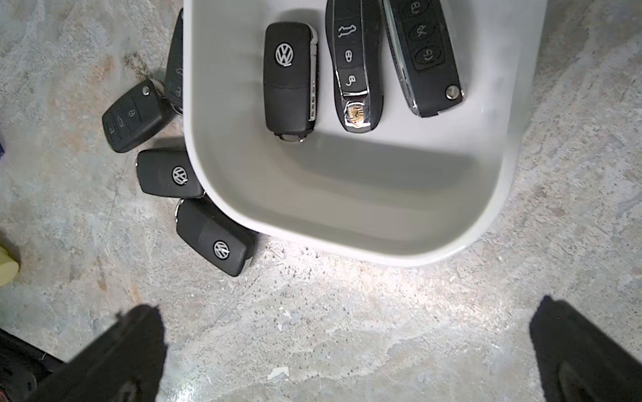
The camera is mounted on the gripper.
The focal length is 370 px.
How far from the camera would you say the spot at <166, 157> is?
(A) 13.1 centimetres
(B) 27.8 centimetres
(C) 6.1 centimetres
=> B
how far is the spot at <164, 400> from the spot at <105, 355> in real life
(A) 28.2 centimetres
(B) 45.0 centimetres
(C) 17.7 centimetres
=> A
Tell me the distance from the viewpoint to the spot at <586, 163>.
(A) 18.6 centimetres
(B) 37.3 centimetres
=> A
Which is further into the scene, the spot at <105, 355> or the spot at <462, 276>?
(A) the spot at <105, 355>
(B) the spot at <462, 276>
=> B
